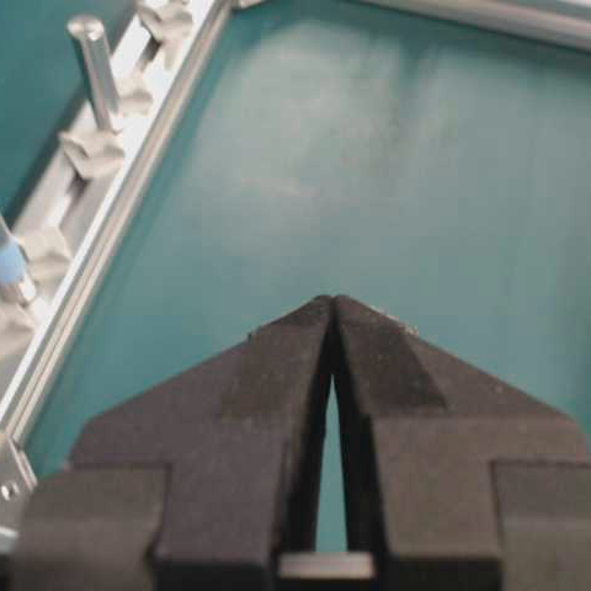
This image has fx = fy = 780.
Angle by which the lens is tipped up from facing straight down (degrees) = 30 degrees
